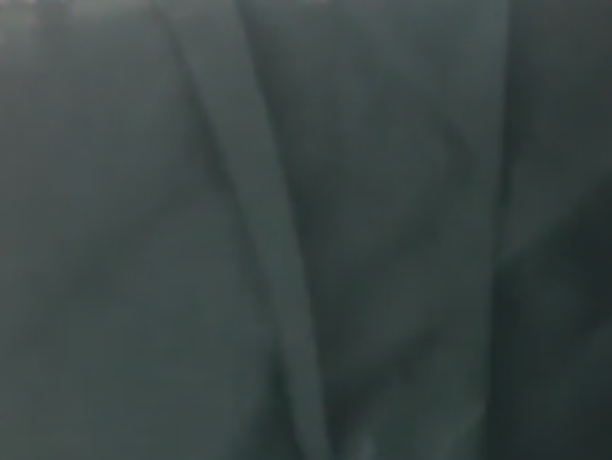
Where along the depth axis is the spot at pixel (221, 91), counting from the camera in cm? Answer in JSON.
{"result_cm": 37.3}
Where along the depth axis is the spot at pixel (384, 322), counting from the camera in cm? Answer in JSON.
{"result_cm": 36.6}
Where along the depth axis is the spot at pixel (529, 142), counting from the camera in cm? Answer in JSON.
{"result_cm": 36.8}
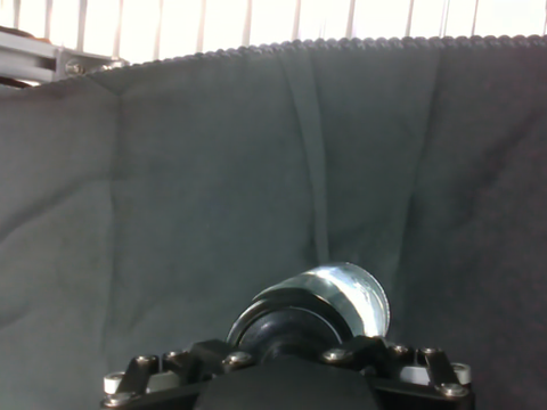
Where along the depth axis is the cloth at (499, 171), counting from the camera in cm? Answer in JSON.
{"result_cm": 29.7}
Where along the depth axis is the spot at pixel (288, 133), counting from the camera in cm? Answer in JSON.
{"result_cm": 35.6}
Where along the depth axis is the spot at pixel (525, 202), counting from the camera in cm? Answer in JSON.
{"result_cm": 29.2}
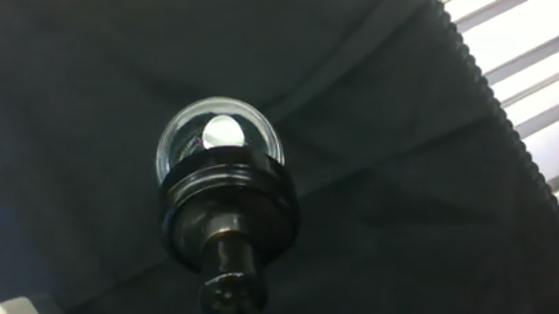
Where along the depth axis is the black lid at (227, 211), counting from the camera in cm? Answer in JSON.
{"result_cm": 22.7}
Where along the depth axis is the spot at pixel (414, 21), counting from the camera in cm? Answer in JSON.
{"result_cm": 41.0}
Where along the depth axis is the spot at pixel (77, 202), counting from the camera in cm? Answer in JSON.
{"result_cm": 38.2}
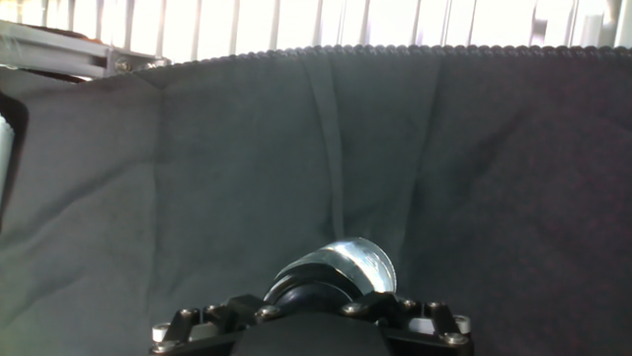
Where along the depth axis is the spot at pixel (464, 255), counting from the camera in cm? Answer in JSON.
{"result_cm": 31.6}
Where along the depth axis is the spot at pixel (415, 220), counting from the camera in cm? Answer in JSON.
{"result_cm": 32.8}
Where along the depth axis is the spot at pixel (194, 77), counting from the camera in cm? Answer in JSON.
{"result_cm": 39.7}
